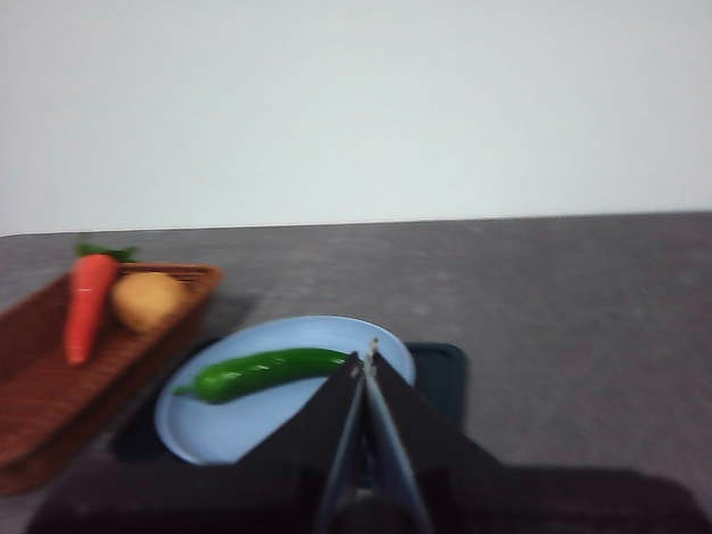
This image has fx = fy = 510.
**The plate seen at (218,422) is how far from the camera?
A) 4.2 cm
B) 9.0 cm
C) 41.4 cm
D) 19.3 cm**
C) 41.4 cm

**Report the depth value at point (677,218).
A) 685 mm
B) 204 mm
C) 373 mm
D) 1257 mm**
A) 685 mm

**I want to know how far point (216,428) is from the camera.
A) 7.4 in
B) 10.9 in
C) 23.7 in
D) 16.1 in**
D) 16.1 in

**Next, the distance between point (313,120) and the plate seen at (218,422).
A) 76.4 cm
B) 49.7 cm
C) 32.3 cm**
B) 49.7 cm

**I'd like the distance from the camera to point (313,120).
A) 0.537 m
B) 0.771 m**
B) 0.771 m

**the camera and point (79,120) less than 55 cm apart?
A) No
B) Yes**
A) No

